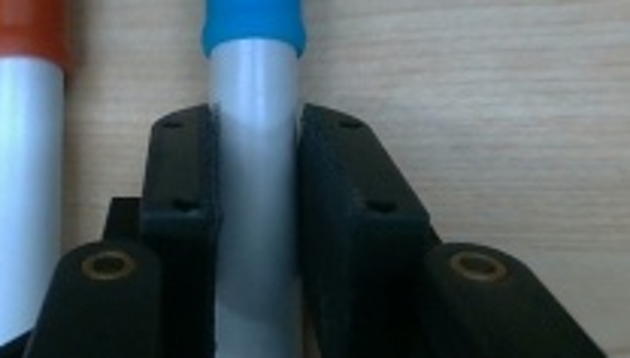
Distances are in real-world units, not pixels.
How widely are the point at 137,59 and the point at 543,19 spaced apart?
0.07 meters

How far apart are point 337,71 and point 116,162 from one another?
43 millimetres

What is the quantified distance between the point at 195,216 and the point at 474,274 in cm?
3.0

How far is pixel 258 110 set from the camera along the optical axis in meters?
0.09

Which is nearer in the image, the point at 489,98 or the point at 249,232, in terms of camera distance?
the point at 249,232

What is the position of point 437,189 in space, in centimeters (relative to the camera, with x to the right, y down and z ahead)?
(2.0, 0.2, 11.9)

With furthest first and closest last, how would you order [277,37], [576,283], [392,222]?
1. [576,283]
2. [277,37]
3. [392,222]

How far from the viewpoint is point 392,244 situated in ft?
0.24

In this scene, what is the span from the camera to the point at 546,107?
12.3 cm

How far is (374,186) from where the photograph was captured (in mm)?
78

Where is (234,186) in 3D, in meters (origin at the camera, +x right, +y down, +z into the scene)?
(-0.011, 0.001, 0.090)

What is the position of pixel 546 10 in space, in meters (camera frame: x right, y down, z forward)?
(0.041, -0.030, 0.126)

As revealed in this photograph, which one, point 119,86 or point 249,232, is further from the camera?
point 119,86

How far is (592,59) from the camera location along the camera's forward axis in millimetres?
125

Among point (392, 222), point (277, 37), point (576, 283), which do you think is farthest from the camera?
point (576, 283)

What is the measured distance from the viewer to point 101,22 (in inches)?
4.72

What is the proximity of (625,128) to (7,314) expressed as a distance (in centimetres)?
10.7

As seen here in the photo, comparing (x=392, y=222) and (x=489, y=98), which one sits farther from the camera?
(x=489, y=98)

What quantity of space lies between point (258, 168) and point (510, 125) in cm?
5.2

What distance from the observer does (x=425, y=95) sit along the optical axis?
4.79 inches

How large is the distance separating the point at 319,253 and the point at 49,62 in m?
0.06

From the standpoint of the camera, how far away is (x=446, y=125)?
12.1cm

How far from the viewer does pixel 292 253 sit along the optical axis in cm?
9.1
